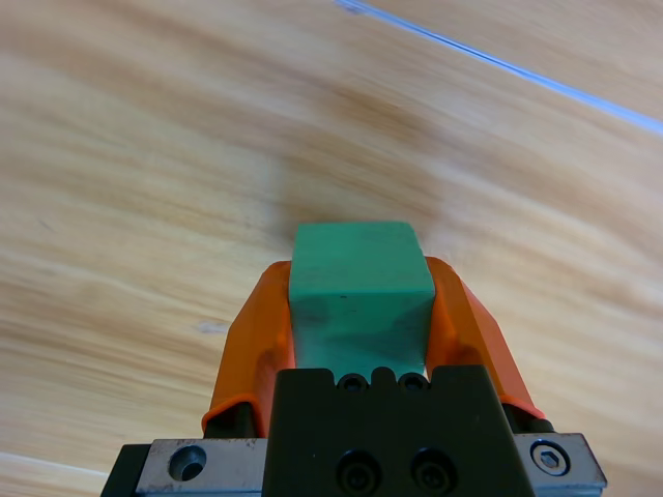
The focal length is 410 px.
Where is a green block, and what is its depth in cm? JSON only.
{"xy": [363, 289], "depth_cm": 11.3}
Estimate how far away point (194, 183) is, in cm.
14.8
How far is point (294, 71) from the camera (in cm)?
12.7
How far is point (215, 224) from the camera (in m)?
0.156
